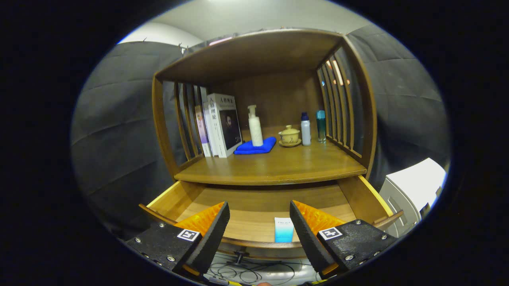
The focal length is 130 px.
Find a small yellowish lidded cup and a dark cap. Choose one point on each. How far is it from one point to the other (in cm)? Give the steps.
Small yellowish lidded cup: pixel (289, 136), depth: about 45.3 cm
Dark cap: pixel (304, 116), depth: about 43.1 cm
Offset across the image: about 9.6 cm
Depth offset = 45.3 - 43.1 = 2.2 cm
Distance = sqrt(offset across the image^2 + depth offset^2) = sqrt(9.6^2 + 2.2^2) = 9.8 cm
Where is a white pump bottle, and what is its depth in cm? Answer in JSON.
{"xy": [255, 126], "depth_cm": 48.8}
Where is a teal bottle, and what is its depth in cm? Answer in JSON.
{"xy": [320, 125], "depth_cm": 44.8}
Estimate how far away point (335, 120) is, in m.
0.392
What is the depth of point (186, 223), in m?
0.085
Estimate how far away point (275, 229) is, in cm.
22.7
